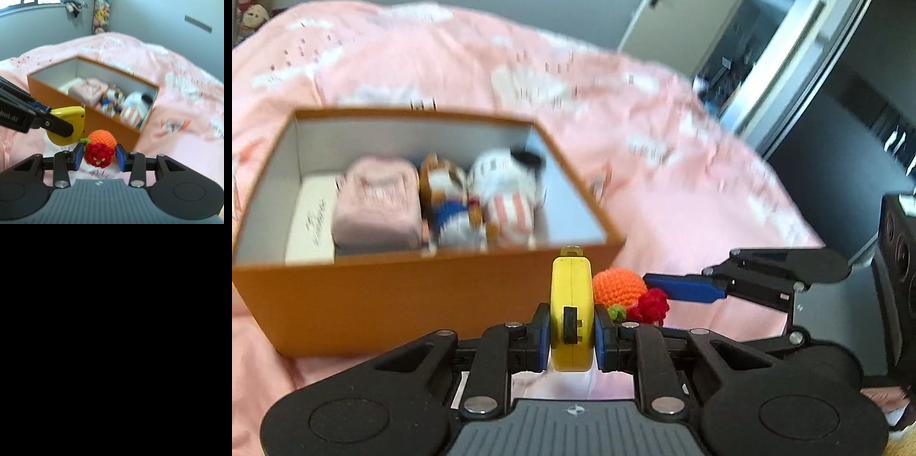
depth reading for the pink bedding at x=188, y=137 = 23.7 cm
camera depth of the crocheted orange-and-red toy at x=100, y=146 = 13.7 cm
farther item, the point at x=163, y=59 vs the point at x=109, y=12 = The point at x=109, y=12
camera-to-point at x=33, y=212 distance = 3.0 cm
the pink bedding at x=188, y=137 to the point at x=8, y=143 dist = 43.3 cm
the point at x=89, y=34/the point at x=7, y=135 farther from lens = The point at x=89, y=34
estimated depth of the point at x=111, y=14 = 174.9 cm
